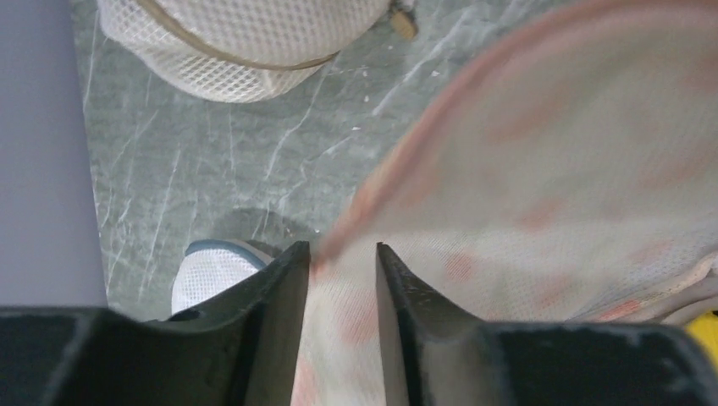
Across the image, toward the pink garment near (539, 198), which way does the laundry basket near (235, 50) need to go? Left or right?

right

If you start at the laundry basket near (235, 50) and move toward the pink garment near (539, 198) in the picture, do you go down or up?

down

